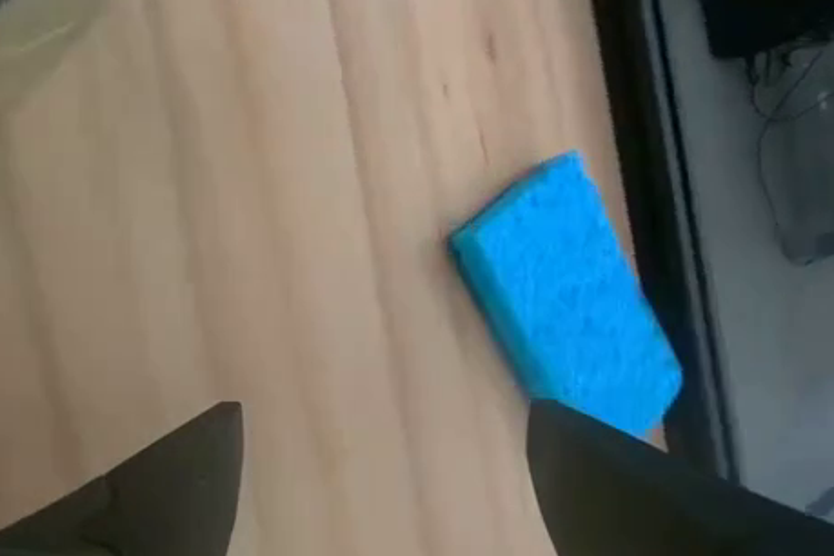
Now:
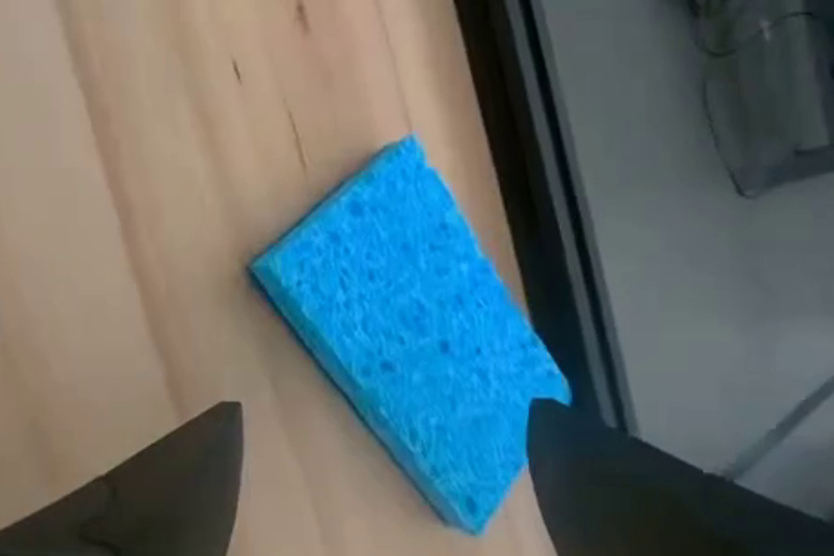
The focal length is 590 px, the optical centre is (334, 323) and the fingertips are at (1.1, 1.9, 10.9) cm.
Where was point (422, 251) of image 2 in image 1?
[579, 243]
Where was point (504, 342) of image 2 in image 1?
[634, 326]
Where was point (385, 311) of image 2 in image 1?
[550, 286]
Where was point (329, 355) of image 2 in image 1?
[507, 315]
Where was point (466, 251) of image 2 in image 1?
[609, 248]
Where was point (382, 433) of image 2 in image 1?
[536, 386]
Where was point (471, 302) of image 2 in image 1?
[612, 289]
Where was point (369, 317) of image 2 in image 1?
[539, 289]
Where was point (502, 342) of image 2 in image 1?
[633, 326]
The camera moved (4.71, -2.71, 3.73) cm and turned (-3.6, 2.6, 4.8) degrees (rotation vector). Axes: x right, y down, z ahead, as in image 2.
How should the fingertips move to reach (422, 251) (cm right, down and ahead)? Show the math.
Match in image 1: (579, 243)
Lens distortion: small
With the camera's turn undone = (579, 243) rotated by (3.6, -2.6, -4.8) degrees = (542, 188)
Shift in x = 542 - 422 = 120 px
Pixels from centre = 542 - 334 = 208 px
Depth = (focal length * move right - pixels from centre * move ahead) / shift = (590 * 4.71 - 208 * 3.73) / 120 = (2778.9 - 775.84) / 120 = 2003.06 / 120 = 16.7 cm
Right of the camera = (x - centre x) * depth / focal length = (422 - 334) * 16.7 / 590 = 2.5 cm
Down from the camera = (y - centre y) * depth / focal length = (251 - 323) * 16.7 / 590 = -2.0 cm
From the fingertips = (right, down, depth) - fingertips = (2.5, -2.0, 16.7) - (1.1, 1.9, 10.9) = (1.4, -3.9, 5.8) cm
Between the fingers? no
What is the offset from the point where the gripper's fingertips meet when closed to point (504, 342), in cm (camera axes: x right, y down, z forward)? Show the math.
Match in image 1: (634, 326)
Lens distortion: small
With the camera's turn undone = (634, 326) rotated by (3.6, -2.6, -4.8) degrees = (600, 266)
Shift in x = 600 - 504 = 96 px
Pixels from centre = 600 - 334 = 266 px
Depth = (focal length * move right - pixels from centre * move ahead) / shift = (590 * 4.71 - 266 * 3.73) / 96 = (2778.9 - 992.18) / 96 = 1786.72 / 96 = 18.6 cm
Right of the camera = (x - centre x) * depth / focal length = (504 - 334) * 18.6 / 590 = 5.4 cm
Down from the camera = (y - centre y) * depth / focal length = (342 - 323) * 18.6 / 590 = 0.6 cm
From the fingertips = (right, down, depth) - fingertips = (5.4, 0.6, 18.6) - (1.1, 1.9, 10.9) = (4.3, -1.3, 7.7) cm
Between the fingers? no
